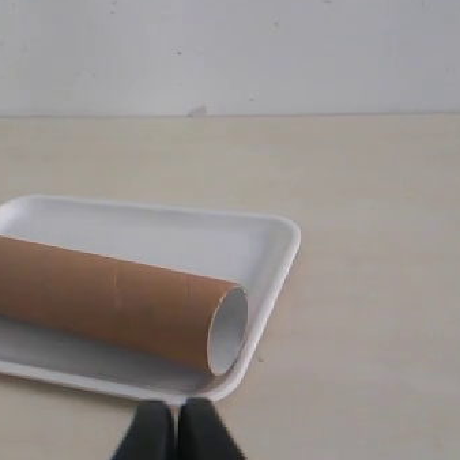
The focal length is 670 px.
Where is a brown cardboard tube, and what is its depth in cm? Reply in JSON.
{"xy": [184, 317], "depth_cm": 35.5}
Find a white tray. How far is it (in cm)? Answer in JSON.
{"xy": [251, 249], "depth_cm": 48.9}
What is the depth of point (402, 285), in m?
0.437
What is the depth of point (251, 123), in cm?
68.8
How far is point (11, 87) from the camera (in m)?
0.766
